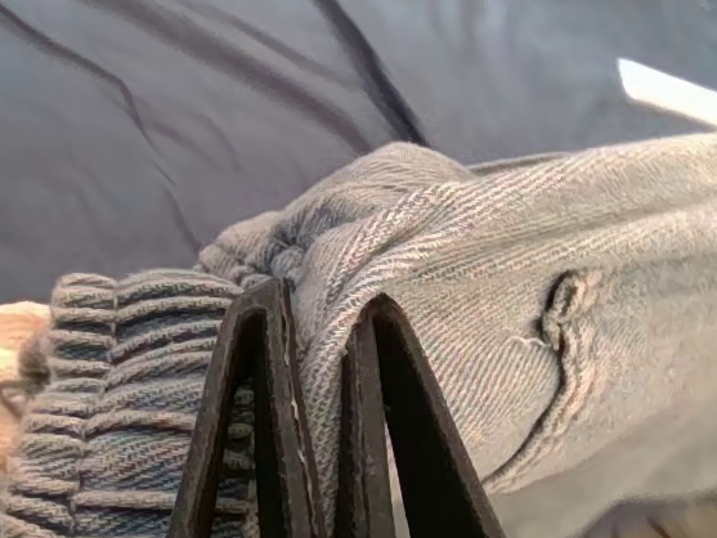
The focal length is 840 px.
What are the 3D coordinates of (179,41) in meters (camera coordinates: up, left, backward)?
(0.198, 0.158, -0.736)

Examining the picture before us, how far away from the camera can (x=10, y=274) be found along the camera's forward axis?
51.9cm

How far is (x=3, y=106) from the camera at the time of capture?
0.594 meters

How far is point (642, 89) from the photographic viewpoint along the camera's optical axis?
3.942 ft

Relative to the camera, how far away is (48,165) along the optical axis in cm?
58.5

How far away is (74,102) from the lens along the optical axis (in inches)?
24.93

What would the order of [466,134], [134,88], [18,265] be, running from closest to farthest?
[18,265], [134,88], [466,134]

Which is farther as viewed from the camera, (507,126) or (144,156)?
(507,126)

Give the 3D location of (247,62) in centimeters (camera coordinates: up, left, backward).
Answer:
(18.5, 10.2, -76.8)

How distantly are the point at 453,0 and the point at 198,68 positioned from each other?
413 millimetres

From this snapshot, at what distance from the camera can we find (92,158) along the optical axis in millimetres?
611

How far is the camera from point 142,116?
2.175 ft

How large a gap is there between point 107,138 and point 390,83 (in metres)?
0.327

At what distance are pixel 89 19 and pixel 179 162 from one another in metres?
0.155

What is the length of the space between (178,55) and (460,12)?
1.360 ft

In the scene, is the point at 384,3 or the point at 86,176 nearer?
the point at 86,176

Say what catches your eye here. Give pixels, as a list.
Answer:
- gathered waistband [92, 439]

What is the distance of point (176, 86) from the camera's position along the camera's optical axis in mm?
704
